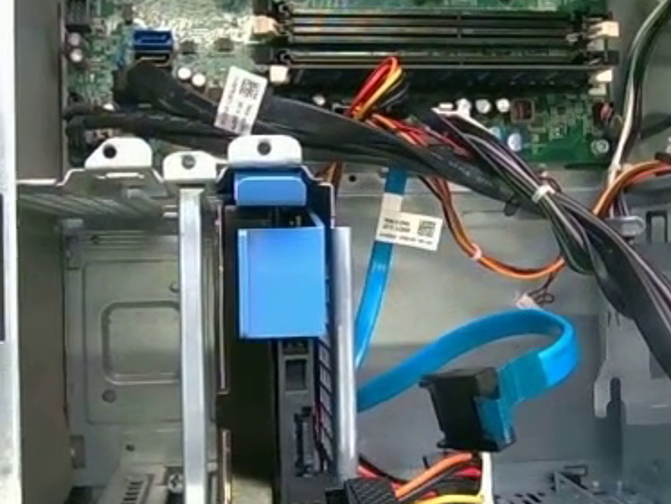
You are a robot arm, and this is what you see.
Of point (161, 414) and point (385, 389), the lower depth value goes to point (385, 389).
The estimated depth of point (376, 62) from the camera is 12.1 inches.
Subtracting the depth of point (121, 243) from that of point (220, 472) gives -5.5 inches.
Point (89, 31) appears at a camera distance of 11.6 inches.
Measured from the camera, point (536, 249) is 13.4 inches away.
